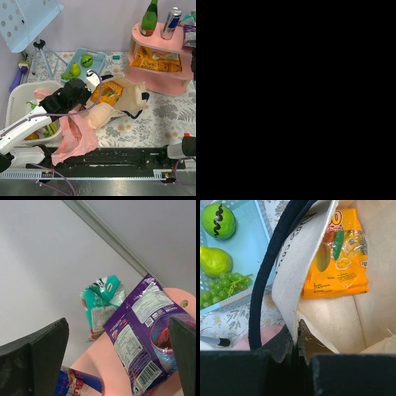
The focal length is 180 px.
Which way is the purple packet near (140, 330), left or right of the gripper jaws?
Right.
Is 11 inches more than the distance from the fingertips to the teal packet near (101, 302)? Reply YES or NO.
YES.
